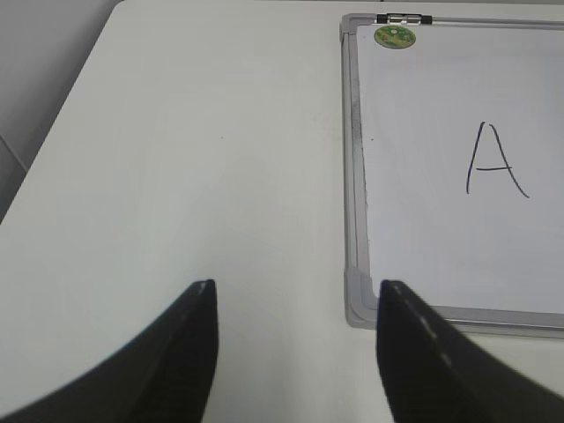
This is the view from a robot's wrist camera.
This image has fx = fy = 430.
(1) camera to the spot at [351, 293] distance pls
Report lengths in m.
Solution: About 0.362 metres
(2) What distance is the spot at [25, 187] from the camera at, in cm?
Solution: About 44.4 centimetres
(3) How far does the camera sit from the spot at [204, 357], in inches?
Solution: About 4.1 inches
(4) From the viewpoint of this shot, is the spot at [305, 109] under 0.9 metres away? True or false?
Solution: True
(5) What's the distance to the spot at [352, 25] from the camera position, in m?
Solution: About 0.616 metres
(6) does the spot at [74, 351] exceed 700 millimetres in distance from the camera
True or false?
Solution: False
